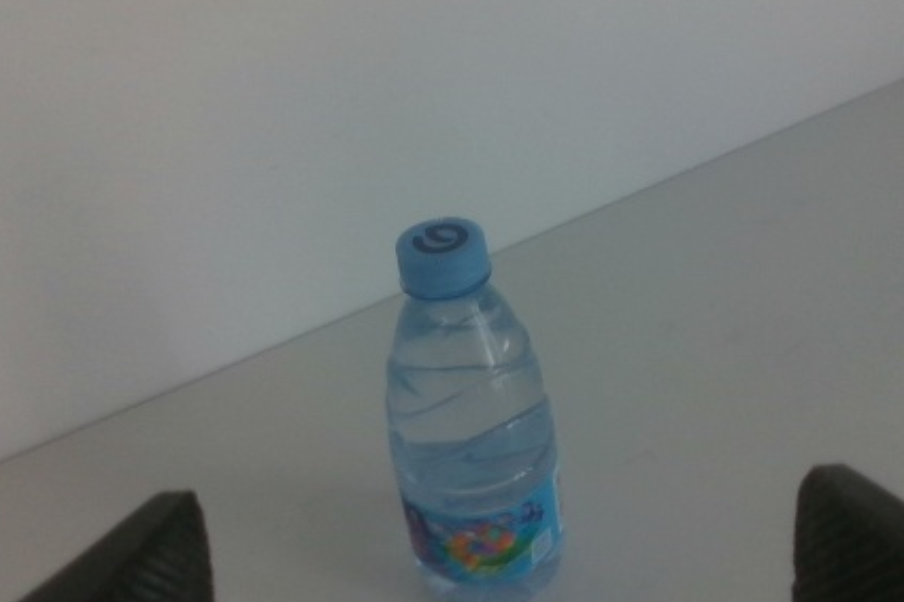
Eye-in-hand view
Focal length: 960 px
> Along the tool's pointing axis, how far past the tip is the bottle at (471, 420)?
9 in
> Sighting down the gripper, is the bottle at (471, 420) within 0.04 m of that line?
No
